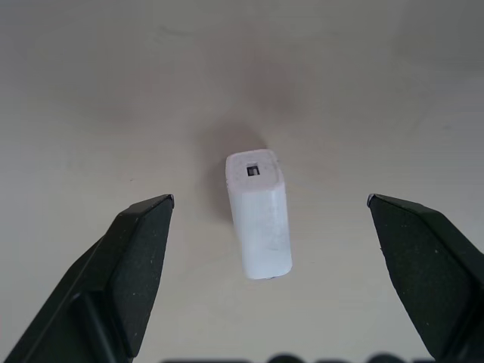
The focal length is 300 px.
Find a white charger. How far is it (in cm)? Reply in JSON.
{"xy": [255, 185], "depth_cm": 11.8}
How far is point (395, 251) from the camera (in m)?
0.087
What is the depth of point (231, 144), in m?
0.143
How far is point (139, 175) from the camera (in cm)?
14.7
